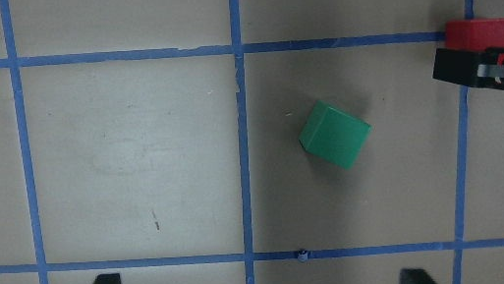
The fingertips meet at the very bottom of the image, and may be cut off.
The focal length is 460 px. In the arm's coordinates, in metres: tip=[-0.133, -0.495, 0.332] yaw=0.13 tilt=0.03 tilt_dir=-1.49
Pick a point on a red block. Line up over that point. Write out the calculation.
Red block: at (467, 34)
Spot straight below the gripper: (235, 125)
Error right in the picture ~ 0.220 m
Error up in the picture ~ 0.091 m
Picture right, in the arm's axes = (cos(yaw), sin(yaw)) = (cos(0.13), sin(0.13)) = (0.992, 0.130)
Picture up, in the arm's axes = (-sin(yaw), cos(yaw)) = (-0.130, 0.992)
Move = error right * picture right + error up * picture up = 0.220 * (0.992, 0.130) + 0.091 * (-0.130, 0.992) = (0.206, 0.119) m
Goal = tip + move = (-0.133, -0.495) + (0.206, 0.119) = (0.073, -0.376) m
Distance to move = sqrt(0.206**2 + 0.119**2) = 0.238 m
Already lined up (within 0.02 m)? 0.238 >= 0.02, so no
